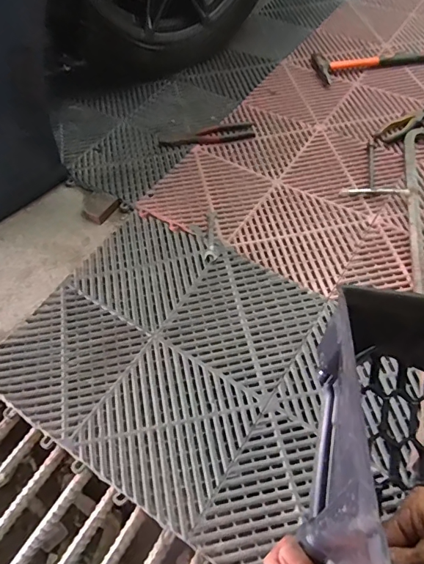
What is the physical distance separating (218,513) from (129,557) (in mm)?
189

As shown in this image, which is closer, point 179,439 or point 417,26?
point 179,439

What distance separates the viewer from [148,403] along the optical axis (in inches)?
24.15

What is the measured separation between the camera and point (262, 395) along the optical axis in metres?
0.608

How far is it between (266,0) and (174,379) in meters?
1.311

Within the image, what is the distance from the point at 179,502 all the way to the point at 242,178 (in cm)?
60.2

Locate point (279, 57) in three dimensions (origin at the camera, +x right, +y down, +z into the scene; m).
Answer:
(0.181, -0.599, 1.149)

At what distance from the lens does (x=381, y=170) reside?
2.847 feet

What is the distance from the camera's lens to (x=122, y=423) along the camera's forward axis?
0.596 m

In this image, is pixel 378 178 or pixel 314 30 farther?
pixel 314 30

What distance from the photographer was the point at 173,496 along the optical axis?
541 millimetres

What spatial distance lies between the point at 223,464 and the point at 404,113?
0.852 m

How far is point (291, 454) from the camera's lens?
56.3 centimetres

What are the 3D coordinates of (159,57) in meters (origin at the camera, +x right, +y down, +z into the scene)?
(-0.128, -0.551, 1.057)

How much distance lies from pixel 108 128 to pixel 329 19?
76.7 cm

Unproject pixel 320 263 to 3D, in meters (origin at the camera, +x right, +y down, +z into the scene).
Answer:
(0.185, -0.032, 0.738)

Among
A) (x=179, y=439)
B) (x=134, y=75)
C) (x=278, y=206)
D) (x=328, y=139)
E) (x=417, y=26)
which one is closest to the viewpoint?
(x=179, y=439)

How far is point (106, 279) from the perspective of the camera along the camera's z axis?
744mm

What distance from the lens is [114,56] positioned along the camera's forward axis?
0.977 m

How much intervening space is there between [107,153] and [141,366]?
51.4cm

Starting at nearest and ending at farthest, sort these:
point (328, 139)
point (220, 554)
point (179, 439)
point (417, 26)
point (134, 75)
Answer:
point (220, 554), point (179, 439), point (328, 139), point (134, 75), point (417, 26)

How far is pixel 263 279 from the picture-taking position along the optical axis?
72.3cm

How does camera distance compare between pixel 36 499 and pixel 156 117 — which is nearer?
pixel 36 499
